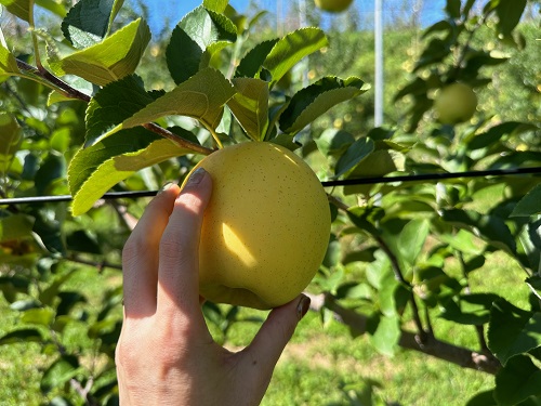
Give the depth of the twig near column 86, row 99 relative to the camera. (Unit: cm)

Around 56.3 cm.

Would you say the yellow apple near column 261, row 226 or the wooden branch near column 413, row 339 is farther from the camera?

The wooden branch, it's more distant.

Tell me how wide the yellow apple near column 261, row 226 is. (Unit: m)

I'd say 0.088 m.

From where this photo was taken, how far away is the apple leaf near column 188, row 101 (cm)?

Approximately 50.5 cm.

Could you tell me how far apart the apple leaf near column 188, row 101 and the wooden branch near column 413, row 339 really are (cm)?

Just about 42.5 cm.

